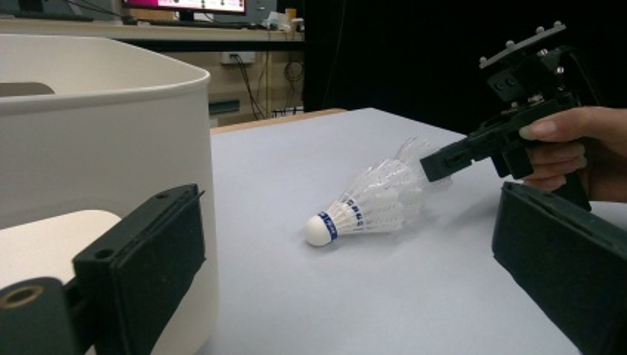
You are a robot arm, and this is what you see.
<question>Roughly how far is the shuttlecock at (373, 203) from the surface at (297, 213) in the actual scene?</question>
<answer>82 mm</answer>
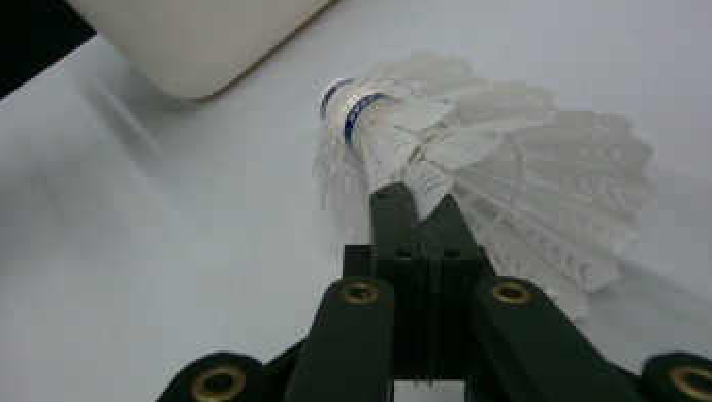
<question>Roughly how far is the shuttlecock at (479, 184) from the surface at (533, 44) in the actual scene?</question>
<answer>97 mm</answer>
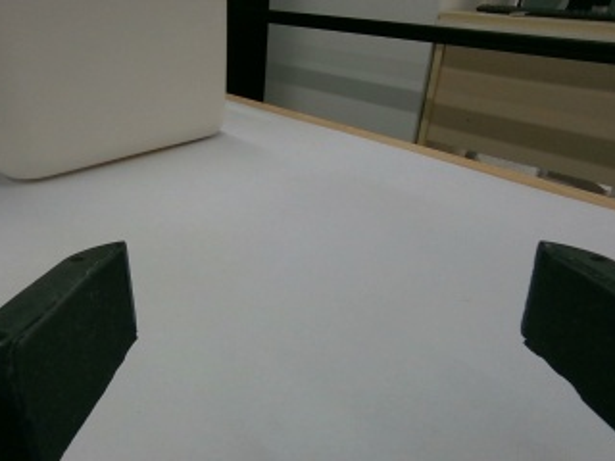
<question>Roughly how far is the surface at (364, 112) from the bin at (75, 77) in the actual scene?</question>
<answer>1426 mm</answer>
